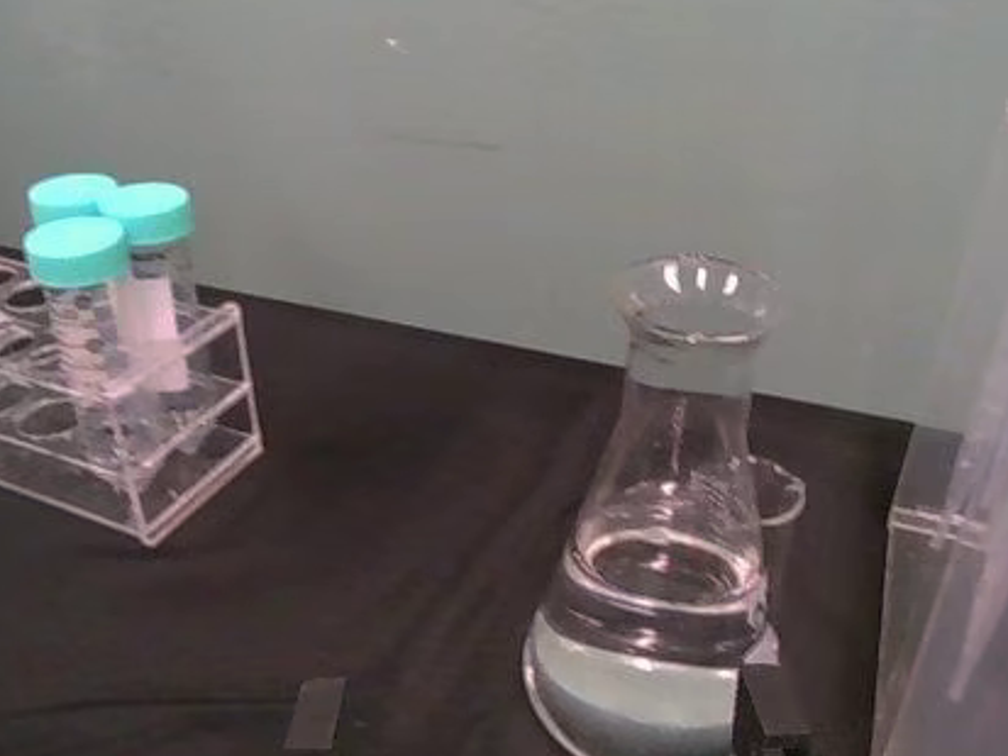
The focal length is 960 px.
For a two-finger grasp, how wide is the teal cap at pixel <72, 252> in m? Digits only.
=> 0.033
